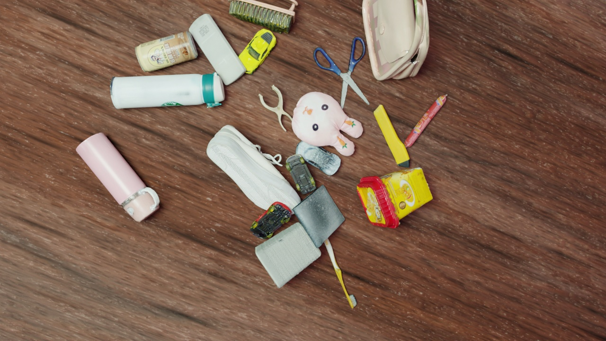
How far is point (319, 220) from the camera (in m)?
0.92
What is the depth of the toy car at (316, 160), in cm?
95.5
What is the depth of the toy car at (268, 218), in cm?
93.8
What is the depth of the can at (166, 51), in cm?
91.3
